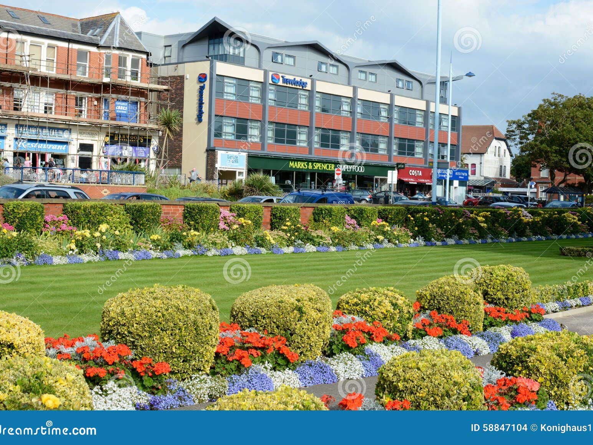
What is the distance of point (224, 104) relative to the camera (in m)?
55.1

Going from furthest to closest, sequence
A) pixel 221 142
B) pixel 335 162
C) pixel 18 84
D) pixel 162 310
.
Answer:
pixel 335 162 → pixel 221 142 → pixel 18 84 → pixel 162 310

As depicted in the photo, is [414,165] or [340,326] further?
[414,165]

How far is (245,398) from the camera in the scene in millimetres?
4476

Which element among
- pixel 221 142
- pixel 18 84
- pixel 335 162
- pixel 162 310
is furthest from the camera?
pixel 335 162

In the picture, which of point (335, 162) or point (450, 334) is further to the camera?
point (335, 162)

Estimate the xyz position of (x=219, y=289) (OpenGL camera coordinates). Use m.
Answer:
(-1.48, -1.29, -12.30)

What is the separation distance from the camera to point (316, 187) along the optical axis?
64068 millimetres

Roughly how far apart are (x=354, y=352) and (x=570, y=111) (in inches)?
1959

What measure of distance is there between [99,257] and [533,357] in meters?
11.9

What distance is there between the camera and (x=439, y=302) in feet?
30.7

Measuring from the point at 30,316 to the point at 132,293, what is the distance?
3.42m

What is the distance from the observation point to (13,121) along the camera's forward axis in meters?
43.5

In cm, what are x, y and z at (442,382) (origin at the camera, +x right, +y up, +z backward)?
(120, -131, -525)

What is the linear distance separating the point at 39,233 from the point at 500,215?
20746 millimetres

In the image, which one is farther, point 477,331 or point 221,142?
point 221,142

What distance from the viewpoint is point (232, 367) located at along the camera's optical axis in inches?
269

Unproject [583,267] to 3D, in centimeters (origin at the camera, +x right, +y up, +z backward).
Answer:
(840, -130, -1876)

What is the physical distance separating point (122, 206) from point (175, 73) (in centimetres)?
4112

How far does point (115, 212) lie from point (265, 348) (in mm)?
11183

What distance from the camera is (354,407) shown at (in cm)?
504

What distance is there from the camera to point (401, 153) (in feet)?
240

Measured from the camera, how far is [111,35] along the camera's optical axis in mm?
48431
